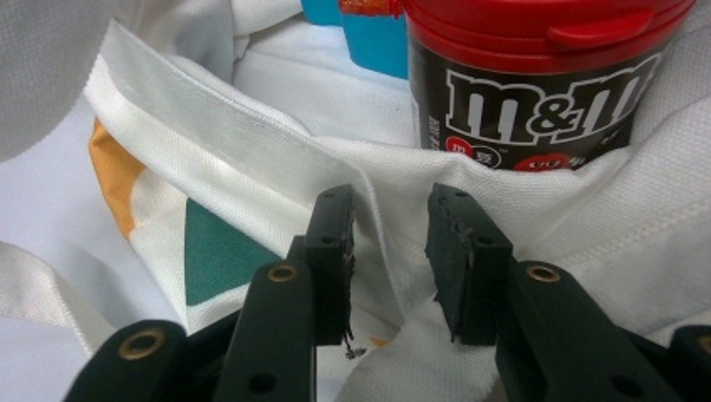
[request] Range to the spot at pixel (629, 265)? Round it. Tell me briefly.
[reply] About 8 centimetres.
[request] Tell me the distance from the viewpoint to the white bag at (254, 168). Round it. Tell me briefly.
[reply] Looks like 10 centimetres.
[request] When you look at this picture and think about how far things are from the camera, which would you say is nearer, the spot at pixel (463, 307) or the spot at pixel (401, 32)? Answer in a sentence.
[reply] That's the spot at pixel (463, 307).
[request] Looking at this photo, is the spot at pixel (56, 238) farther from the camera than the spot at pixel (609, 166)?
[reply] yes
